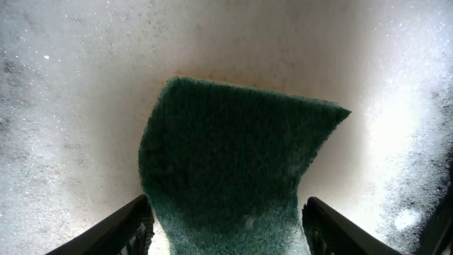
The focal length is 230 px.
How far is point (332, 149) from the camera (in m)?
0.095
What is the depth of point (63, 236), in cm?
8.7
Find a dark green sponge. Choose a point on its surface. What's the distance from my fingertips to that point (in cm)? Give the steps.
Where the fingertips would meet: pixel (226, 209), depth ~ 9.5 cm
Dark green sponge: pixel (233, 163), depth ~ 8.3 cm
Ahead = object depth - fingertip depth = 8.3 - 9.5 = -1.2 cm
Right of the fingertips ~ 0.3 cm
Down from the fingertips ~ -2.1 cm
Distance = sqrt(ahead**2 + right**2 + down**2) = sqrt((-1.2)**2 + 0.3**2 + (-2.1)**2) = 2.4 cm
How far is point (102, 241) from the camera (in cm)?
6.1
